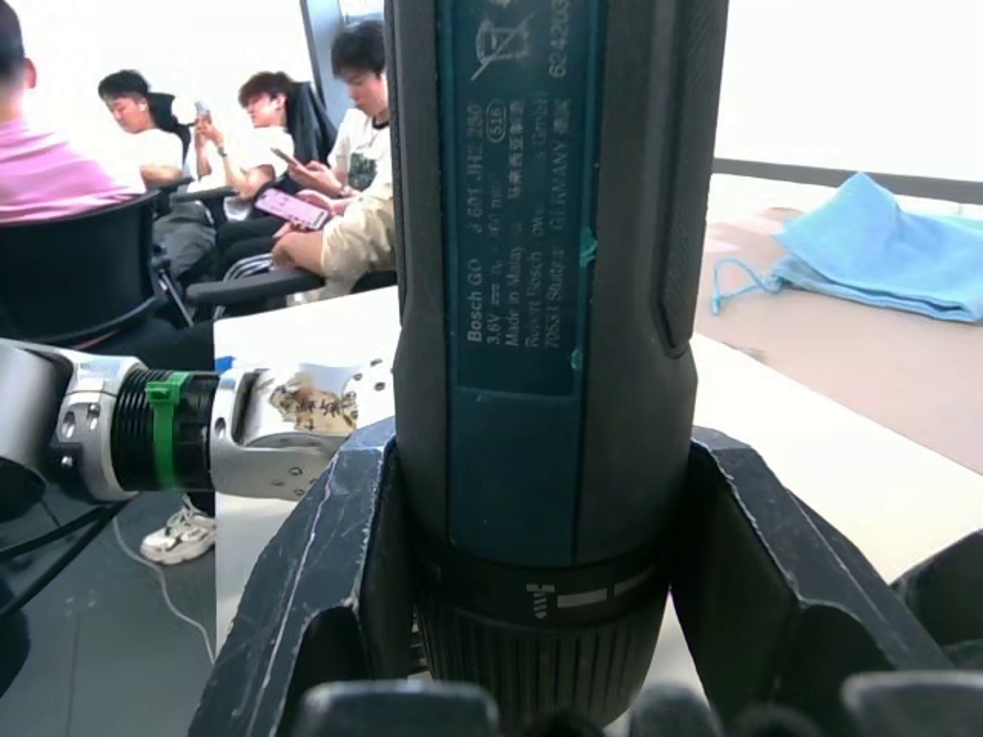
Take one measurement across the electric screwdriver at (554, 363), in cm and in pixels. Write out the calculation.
True size ≈ 3.4 cm
Edges: (395, 363), (693, 363)
Size in pixels = 693 - 395 = 298 px
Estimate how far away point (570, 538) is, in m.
0.068
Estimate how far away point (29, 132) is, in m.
1.239
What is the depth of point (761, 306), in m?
0.526
